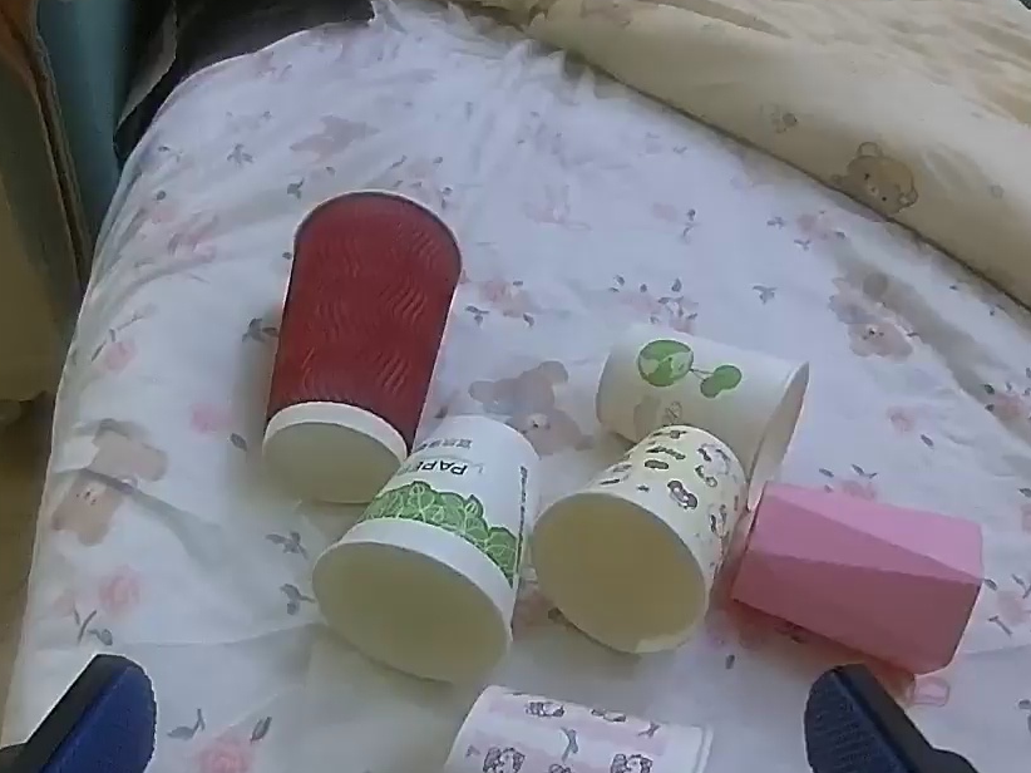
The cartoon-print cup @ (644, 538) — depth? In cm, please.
25.7cm.
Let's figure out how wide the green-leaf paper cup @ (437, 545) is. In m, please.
Somewhere near 0.062m.
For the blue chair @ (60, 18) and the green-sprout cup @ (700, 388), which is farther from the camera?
That would be the blue chair.
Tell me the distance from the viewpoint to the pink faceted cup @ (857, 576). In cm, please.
The pink faceted cup @ (857, 576) sits about 26.8cm away.
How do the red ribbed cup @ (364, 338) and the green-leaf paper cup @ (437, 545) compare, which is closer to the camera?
It's the green-leaf paper cup.
